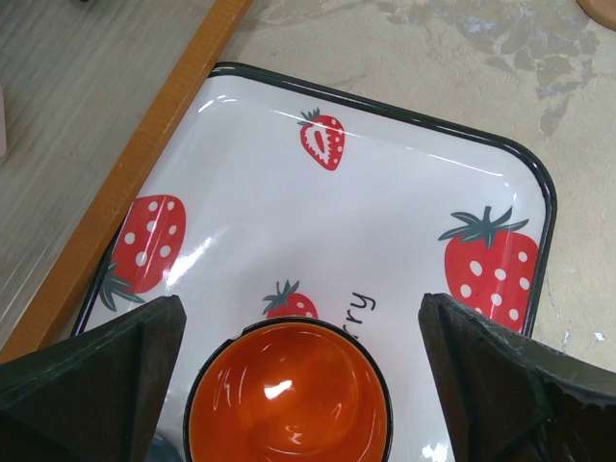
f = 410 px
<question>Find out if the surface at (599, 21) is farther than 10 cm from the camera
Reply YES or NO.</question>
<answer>YES</answer>
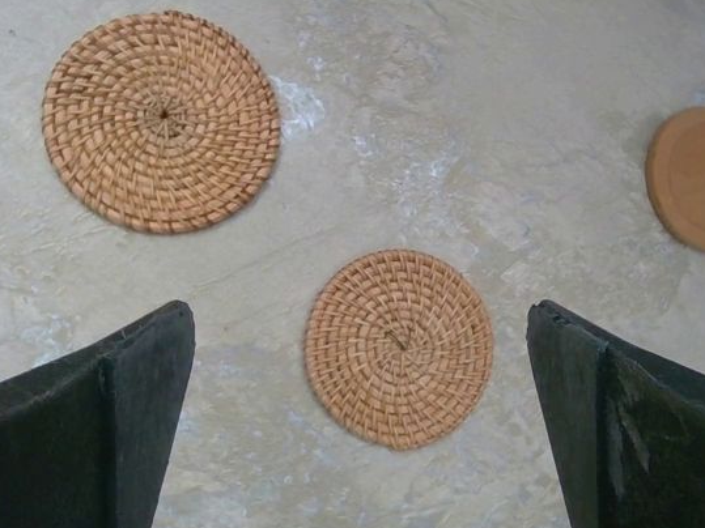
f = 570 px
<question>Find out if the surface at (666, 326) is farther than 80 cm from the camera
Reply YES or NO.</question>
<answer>NO</answer>
